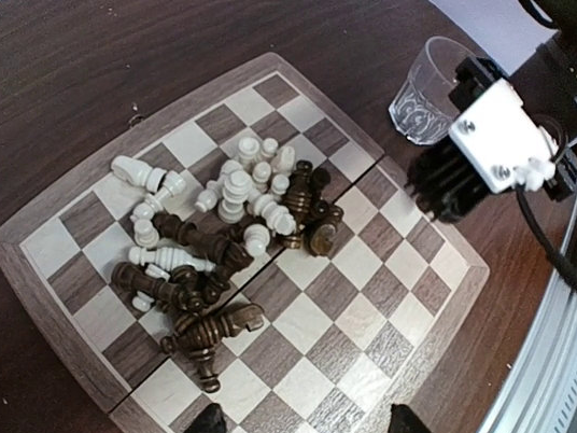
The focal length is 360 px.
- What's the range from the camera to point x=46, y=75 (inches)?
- Point x=46, y=75 sits about 10.8 in away.
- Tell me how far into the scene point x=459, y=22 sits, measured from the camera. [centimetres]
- I'd say 51.2 cm.
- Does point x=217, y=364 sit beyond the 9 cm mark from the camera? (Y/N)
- Y.
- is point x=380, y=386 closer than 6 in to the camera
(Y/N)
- N.
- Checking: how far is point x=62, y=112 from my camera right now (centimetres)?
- Around 26.6 cm.
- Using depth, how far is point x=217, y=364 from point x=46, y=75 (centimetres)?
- Somewhere around 29.8 cm.
